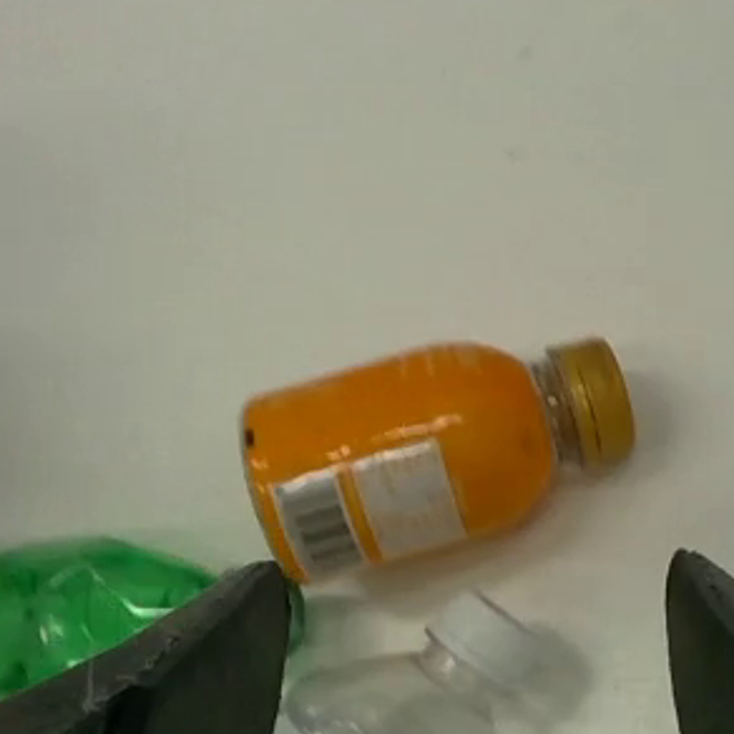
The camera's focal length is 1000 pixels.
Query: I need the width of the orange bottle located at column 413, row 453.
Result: About 6.0 cm
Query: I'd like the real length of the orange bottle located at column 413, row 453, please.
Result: About 11.8 cm
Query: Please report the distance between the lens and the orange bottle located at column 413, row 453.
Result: About 29.3 cm
